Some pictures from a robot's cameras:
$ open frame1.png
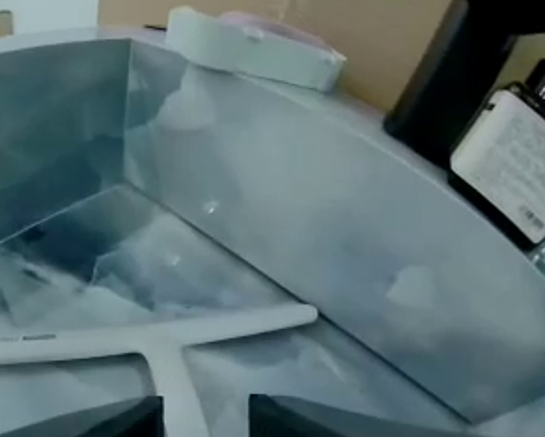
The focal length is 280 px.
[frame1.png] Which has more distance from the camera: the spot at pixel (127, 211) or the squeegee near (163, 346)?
The spot at pixel (127, 211).
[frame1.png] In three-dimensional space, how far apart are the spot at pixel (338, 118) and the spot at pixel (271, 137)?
approx 4.1 cm
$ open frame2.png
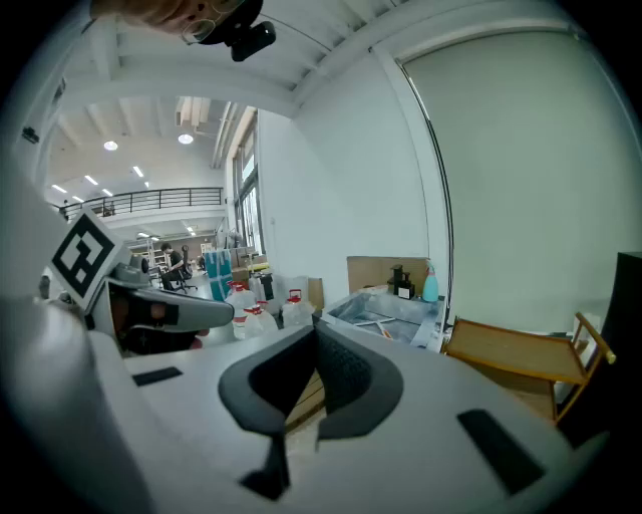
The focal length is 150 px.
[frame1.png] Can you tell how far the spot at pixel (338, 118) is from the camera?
16.6 cm from the camera.
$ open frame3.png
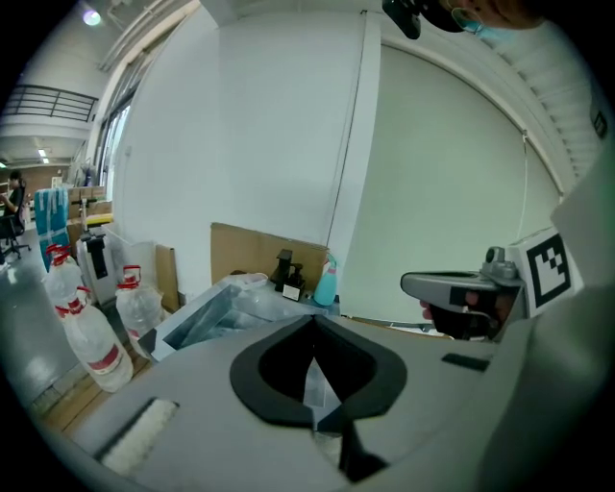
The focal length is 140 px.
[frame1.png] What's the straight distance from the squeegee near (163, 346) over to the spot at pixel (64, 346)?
Approximately 5.6 cm.
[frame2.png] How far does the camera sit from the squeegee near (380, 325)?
70.3 cm.
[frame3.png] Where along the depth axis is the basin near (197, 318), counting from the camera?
36.6 cm from the camera.
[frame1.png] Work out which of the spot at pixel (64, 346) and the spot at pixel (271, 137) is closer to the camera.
It's the spot at pixel (64, 346).
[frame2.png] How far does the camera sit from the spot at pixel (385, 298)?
About 81.8 cm.
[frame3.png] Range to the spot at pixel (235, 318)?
Looks like 52.9 cm.
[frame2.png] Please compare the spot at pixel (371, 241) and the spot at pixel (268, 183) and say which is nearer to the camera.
The spot at pixel (371, 241) is closer.
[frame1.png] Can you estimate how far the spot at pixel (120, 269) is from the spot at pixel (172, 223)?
I'd say 6.9 cm.
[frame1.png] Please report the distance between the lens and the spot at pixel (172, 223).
Somewhere near 23.4 cm.
